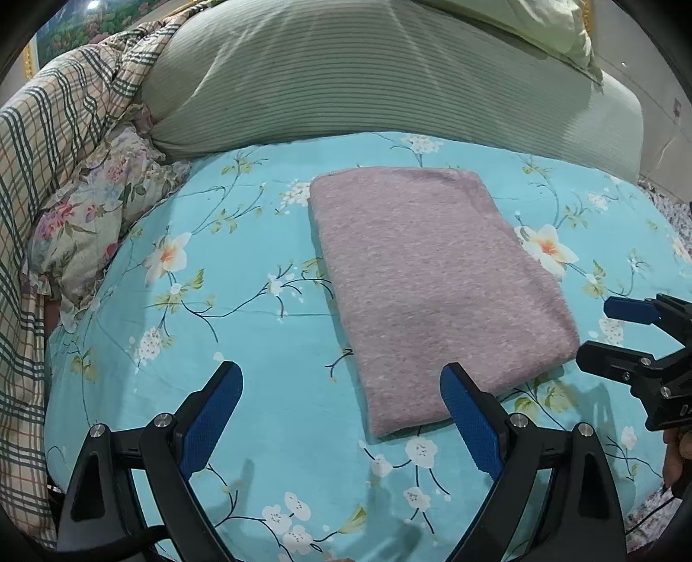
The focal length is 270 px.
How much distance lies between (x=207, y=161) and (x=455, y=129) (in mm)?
551

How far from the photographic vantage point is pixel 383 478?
18.6cm

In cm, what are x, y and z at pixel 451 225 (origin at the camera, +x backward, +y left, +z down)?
(-28.9, -13.1, -7.7)

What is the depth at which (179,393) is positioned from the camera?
0.802 feet

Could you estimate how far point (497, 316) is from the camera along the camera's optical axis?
217 mm

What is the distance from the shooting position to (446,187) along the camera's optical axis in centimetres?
32.9

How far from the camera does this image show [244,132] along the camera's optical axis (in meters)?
0.490

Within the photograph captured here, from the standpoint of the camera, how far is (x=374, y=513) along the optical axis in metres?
0.166

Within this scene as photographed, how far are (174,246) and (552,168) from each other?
78.9cm

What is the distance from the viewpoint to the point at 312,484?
186 mm

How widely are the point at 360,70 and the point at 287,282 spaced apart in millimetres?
408

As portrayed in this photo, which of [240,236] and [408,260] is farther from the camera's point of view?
[240,236]

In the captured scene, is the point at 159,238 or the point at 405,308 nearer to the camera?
the point at 405,308

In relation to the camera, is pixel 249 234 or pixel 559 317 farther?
pixel 249 234

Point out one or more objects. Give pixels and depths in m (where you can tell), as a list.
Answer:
- striped pillow [346, 78]: 0.384 m
- sheet [268, 389]: 0.246 m
- garment [433, 285]: 0.246 m
- plaid quilt [52, 151]

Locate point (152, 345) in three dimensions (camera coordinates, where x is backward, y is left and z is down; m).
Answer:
(-0.282, 0.246, 0.073)

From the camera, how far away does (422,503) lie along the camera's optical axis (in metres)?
0.167

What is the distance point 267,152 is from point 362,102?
8.58 inches
